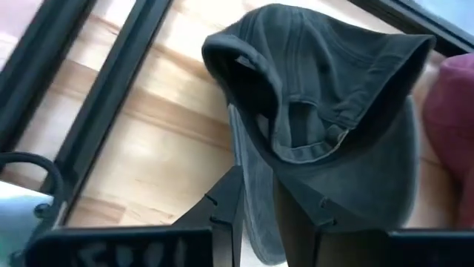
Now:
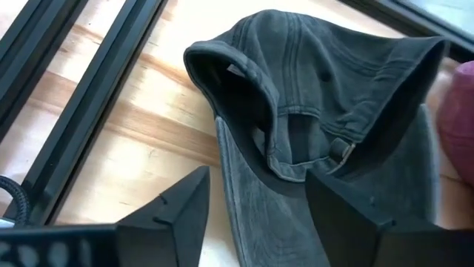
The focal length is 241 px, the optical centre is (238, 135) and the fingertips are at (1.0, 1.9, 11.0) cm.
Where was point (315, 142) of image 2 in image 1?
[312, 128]
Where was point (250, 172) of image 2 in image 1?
[257, 154]
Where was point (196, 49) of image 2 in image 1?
[213, 43]
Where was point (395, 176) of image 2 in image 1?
[383, 158]
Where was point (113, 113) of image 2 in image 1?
[129, 99]
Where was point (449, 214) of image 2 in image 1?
[428, 194]
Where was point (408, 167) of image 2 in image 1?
[394, 151]
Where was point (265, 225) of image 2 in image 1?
[268, 199]
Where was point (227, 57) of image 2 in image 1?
[240, 51]
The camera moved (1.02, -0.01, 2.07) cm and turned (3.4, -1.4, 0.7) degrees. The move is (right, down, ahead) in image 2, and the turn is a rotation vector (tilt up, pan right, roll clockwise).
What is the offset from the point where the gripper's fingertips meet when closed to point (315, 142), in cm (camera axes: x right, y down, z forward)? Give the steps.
In image 1: (312, 128)
Lens distortion: small
With the camera's turn undone = (312, 128) rotated by (-3.4, 1.4, -0.7) degrees = (318, 141)
Parallax in x = 318 - 315 = 3 px, too small to triangulate
Estimated depth ≈ 21.3 cm
Right of the camera = (x - centre x) · depth / focal length = (315 - 238) · 21.3 / 241 = 6.8 cm
Down from the camera = (y - centre y) · depth / focal length = (142 - 135) · 21.3 / 241 = 0.6 cm
From the fingertips = (right, down, depth) - fingertips = (6.8, 0.6, 21.3) - (1.0, 1.9, 11.0) = (5.8, -1.3, 10.3) cm
Between the fingers? no
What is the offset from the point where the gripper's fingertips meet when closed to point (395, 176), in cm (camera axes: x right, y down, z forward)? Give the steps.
In image 1: (383, 158)
Lens distortion: small
With the camera's turn undone = (383, 158) rotated by (-3.4, 1.4, -0.7) degrees = (393, 171)
Parallax in y = 171 - 176 = -5 px, too small to triangulate
Estimated depth ≈ 19.2 cm
Right of the camera ≈ 12.7 cm
Down from the camera ≈ 3.3 cm
From the fingertips = (right, down, depth) - fingertips = (12.7, 3.3, 19.2) - (1.0, 1.9, 11.0) = (11.7, 1.4, 8.2) cm
Between the fingers? no
